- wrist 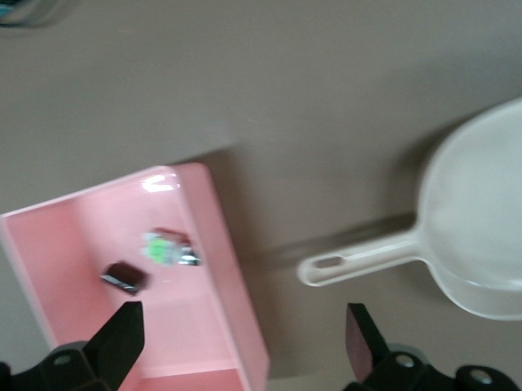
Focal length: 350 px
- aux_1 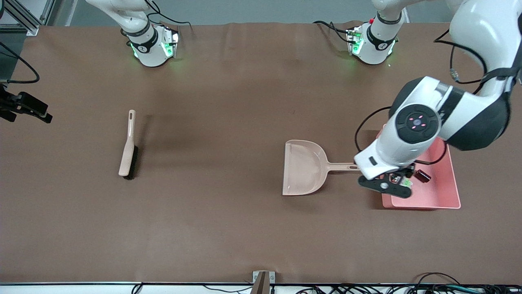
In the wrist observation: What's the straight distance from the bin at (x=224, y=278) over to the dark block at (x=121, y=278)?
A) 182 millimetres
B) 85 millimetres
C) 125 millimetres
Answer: A
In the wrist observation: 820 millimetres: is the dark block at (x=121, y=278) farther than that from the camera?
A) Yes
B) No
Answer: B
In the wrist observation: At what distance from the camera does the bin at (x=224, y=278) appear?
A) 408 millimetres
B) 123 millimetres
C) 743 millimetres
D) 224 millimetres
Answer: A
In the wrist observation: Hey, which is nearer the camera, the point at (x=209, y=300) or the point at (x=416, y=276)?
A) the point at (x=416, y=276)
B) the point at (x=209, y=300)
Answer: A
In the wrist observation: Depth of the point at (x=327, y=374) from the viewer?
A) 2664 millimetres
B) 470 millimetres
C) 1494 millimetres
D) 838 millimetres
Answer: B
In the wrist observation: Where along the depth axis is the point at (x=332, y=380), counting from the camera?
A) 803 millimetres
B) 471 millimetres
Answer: B
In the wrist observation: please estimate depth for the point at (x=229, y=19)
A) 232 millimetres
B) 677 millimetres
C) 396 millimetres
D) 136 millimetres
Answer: C
